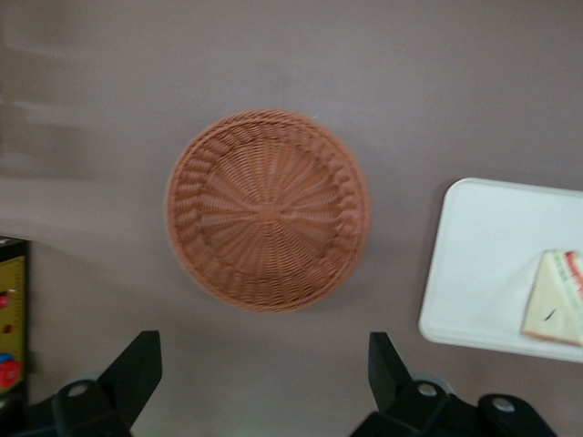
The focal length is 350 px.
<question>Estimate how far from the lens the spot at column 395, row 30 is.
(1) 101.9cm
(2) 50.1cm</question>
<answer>(2) 50.1cm</answer>
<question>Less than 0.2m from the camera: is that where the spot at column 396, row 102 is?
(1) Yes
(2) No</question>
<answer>(2) No</answer>
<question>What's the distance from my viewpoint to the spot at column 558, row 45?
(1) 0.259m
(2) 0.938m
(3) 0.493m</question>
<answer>(3) 0.493m</answer>
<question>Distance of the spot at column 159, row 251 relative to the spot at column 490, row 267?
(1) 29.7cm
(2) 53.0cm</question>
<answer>(2) 53.0cm</answer>
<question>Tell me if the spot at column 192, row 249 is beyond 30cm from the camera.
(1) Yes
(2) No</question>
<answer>(1) Yes</answer>
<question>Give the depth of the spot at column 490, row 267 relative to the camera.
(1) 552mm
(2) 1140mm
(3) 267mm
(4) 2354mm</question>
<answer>(1) 552mm</answer>
